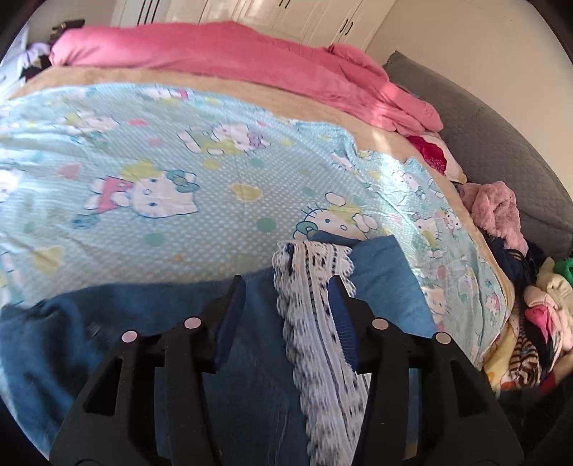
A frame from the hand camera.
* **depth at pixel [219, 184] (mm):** 230
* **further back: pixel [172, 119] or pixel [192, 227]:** pixel [172, 119]
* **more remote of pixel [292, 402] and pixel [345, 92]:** pixel [345, 92]
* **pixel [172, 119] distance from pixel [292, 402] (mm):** 367
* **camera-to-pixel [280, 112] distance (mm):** 441
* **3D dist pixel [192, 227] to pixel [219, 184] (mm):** 66
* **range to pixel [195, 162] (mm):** 236
